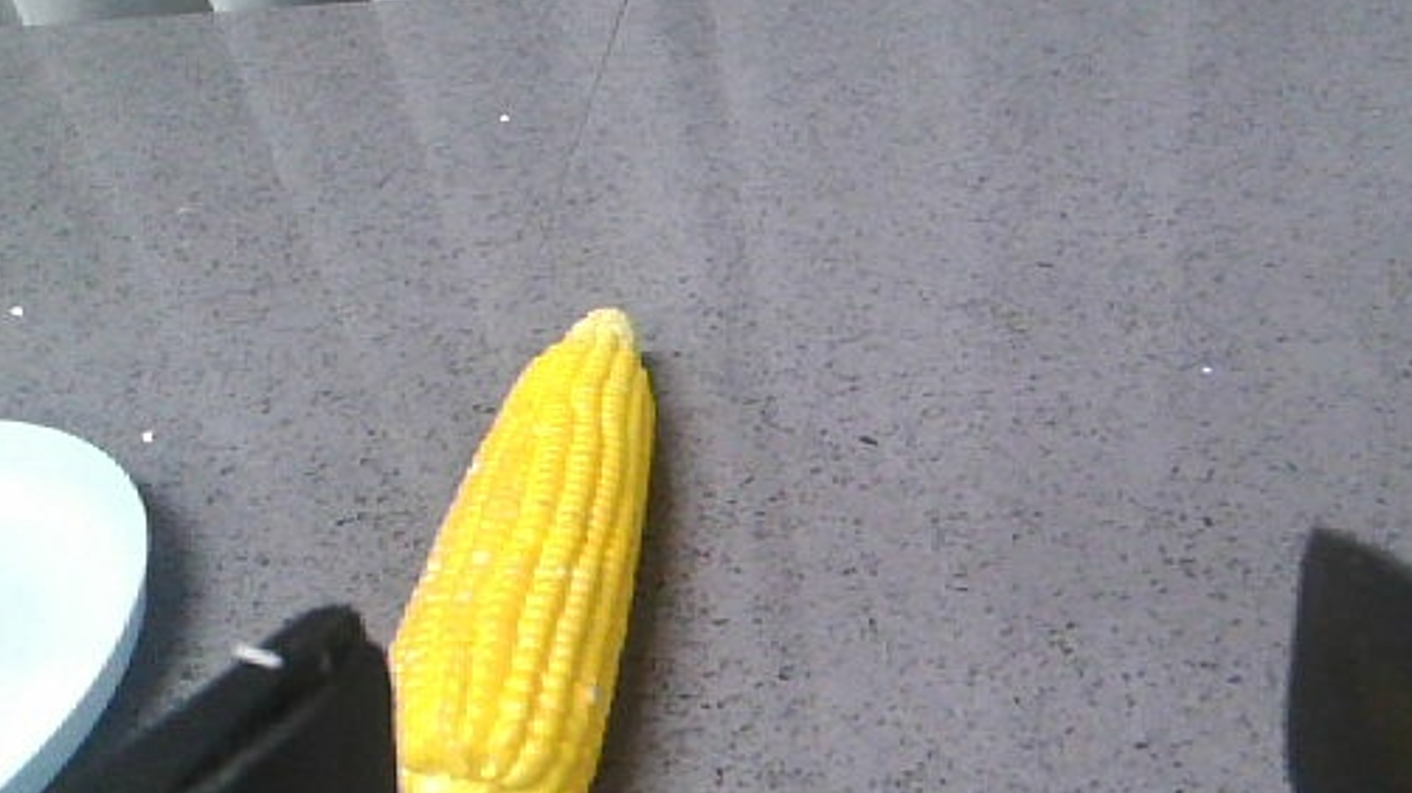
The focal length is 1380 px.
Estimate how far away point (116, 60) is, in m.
0.688
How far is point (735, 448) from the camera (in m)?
0.417
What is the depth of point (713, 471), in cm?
41.0
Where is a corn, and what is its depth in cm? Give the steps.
Location: (530, 586)
Edge pixels: (428, 560), (631, 609)
Apparent span = sqrt((631 - 428)^2 + (609 - 560)^2) = 209 px
Physical span: about 4.9 cm
Distance = focal length * physical span / apparent span = 1380 * 4.9 / 209 = 32.4 cm
